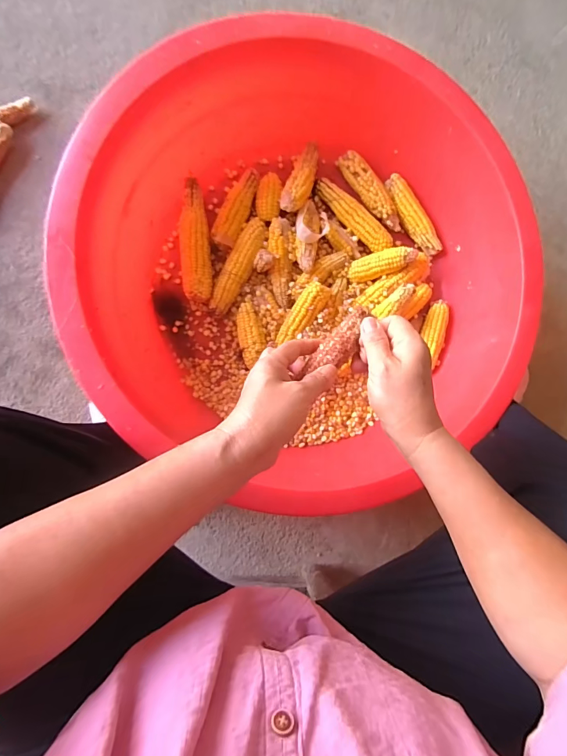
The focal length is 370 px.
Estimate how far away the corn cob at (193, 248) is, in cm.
63.0
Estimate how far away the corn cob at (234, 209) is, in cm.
64.8
